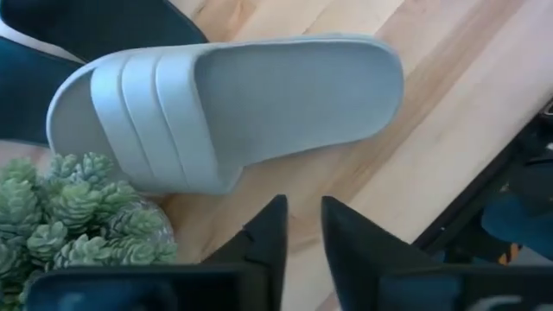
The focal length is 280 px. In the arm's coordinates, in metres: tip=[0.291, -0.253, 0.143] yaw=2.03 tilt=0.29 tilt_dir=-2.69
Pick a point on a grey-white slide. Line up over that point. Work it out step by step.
Grey-white slide: pixel (200, 109)
Going straight down, the gripper lands at: (290, 170)
Error right in the image ≈ -0.055 m
Error up in the image ≈ 0.044 m
Image right, in the arm's axes = (cos(yaw), sin(yaw)) = (cos(2.03), sin(2.03)) = (-0.443, 0.896)
Image up, in the arm's axes = (-sin(yaw), cos(yaw)) = (-0.896, -0.443)
Move = error right × image right + error up × image up = -0.055 × (-0.443, 0.896) + 0.044 × (-0.896, -0.443) = (-0.015, -0.069) m
New position = tip + move = (0.291, -0.253) + (-0.015, -0.069) = (0.276, -0.322) m
Length of the move = √((-0.015)² + (-0.069)²) = 0.071 m
Lined up before moving (within 0.02 m)? 0.071 ≥ 0.02, so no
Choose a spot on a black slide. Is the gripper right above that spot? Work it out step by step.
Black slide: pixel (95, 27)
Going straight down, the gripper lands at: (290, 170)
Error right in the image ≈ -0.155 m
Error up in the image ≈ 0.116 m
Image right, in the arm's axes = (cos(yaw), sin(yaw)) = (cos(2.03), sin(2.03)) = (-0.443, 0.896)
Image up, in the arm's axes = (-sin(yaw), cos(yaw)) = (-0.896, -0.443)
Move = error right × image right + error up × image up = -0.155 × (-0.443, 0.896) + 0.116 × (-0.896, -0.443) = (-0.035, -0.190) m
New position = tip + move = (0.291, -0.253) + (-0.035, -0.190) = (0.256, -0.443) m
Length of the move = √((-0.035)² + (-0.190)²) = 0.193 m
Lined up (within 0.02 m)? 0.193 ≥ 0.02, so no
